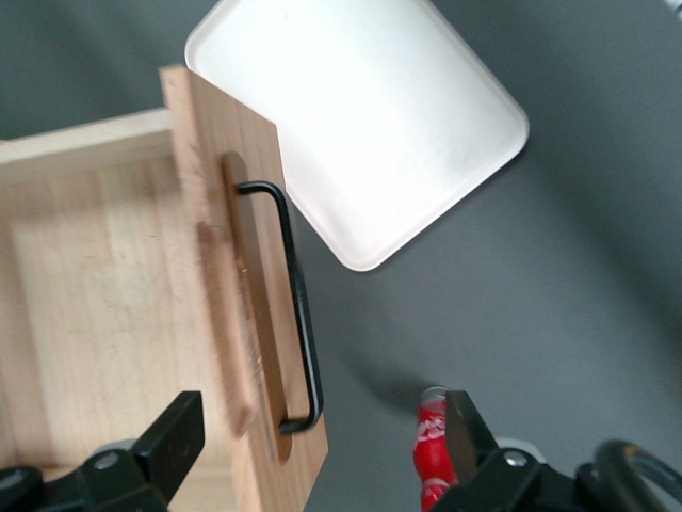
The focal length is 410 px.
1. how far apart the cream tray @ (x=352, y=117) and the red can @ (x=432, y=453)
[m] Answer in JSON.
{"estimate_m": 0.383}
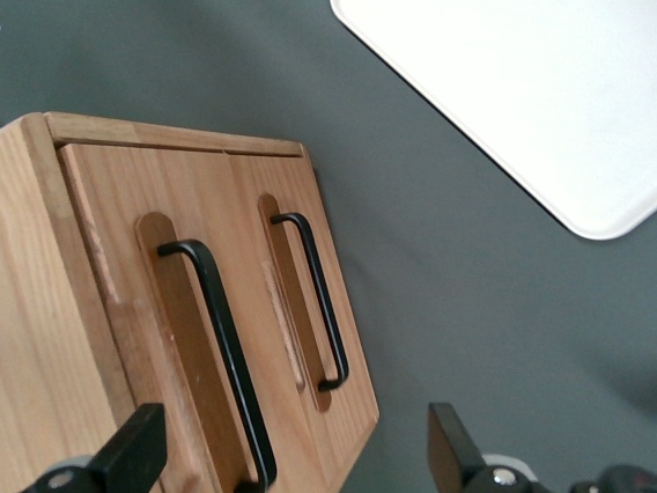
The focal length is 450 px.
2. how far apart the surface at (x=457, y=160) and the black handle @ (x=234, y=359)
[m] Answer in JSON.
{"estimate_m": 0.312}
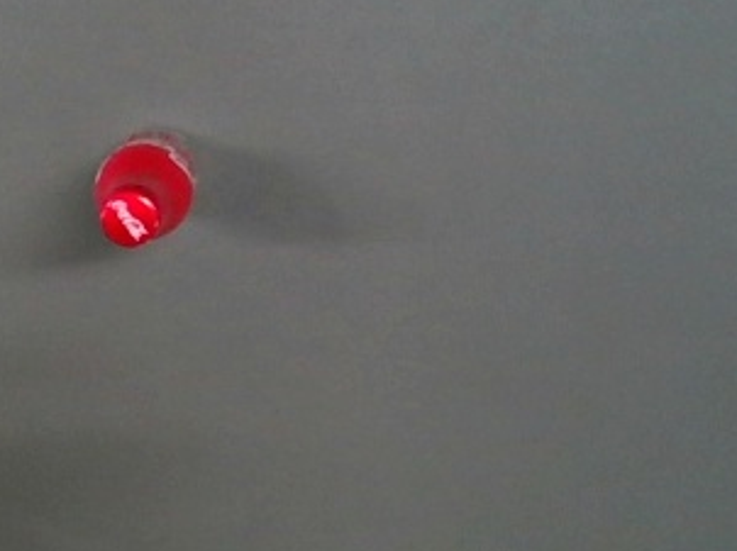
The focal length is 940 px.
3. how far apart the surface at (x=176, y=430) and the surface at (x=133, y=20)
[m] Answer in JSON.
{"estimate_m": 0.279}
